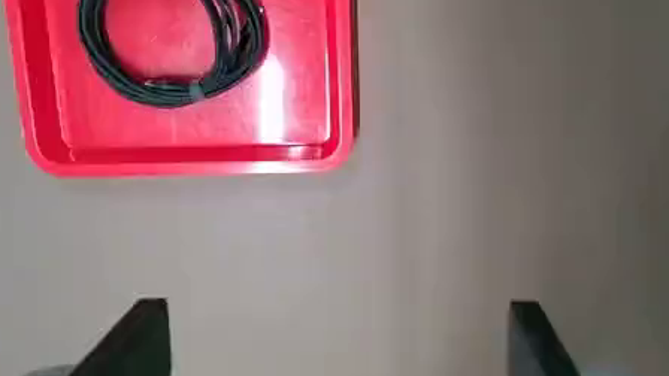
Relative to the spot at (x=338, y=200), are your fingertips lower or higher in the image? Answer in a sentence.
In the image, the fingertips appear lower than the spot at (x=338, y=200).
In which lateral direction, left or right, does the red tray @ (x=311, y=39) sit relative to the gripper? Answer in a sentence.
I'm going with left.
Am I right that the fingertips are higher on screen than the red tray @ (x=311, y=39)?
No.
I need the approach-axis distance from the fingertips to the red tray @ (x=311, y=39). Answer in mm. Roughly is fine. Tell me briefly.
Estimated 436 millimetres.
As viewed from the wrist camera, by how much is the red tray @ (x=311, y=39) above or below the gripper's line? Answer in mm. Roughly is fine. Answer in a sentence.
The red tray @ (x=311, y=39) is 78 millimetres up.
